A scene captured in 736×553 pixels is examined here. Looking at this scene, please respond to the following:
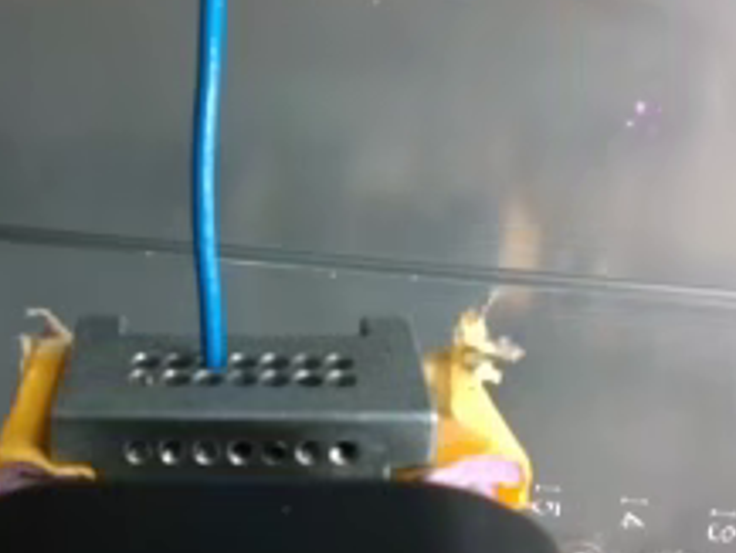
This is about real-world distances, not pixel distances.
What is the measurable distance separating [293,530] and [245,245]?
182 mm

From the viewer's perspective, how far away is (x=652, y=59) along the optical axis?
0.789 feet

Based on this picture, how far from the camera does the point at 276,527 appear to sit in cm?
8.3

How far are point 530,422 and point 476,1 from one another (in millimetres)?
101

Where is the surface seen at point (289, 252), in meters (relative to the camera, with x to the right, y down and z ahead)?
(-0.020, -0.006, 0.259)

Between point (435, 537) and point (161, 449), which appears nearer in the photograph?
point (435, 537)

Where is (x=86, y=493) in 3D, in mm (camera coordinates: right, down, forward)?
(-24, 19, 84)

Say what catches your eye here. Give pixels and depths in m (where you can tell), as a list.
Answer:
- blue cable (208, 117)
- dark connector (235, 385): 0.113 m

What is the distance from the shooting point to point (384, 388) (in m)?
0.115

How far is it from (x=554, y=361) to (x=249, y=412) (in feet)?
0.511

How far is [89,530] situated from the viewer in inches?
3.16

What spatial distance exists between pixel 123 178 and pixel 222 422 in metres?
0.168

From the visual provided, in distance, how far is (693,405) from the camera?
0.249 metres

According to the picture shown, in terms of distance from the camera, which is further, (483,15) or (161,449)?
(483,15)

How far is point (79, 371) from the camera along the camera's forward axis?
0.114 m

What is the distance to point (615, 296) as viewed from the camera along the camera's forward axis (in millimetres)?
249

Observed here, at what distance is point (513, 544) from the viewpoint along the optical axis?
85 millimetres

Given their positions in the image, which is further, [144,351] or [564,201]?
[564,201]
